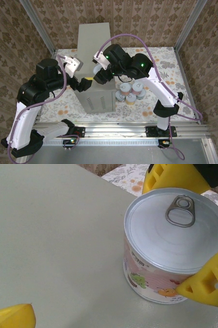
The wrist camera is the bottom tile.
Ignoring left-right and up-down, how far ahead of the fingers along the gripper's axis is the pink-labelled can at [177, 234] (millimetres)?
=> Approximately 48 millimetres.
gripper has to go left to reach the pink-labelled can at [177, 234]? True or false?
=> false
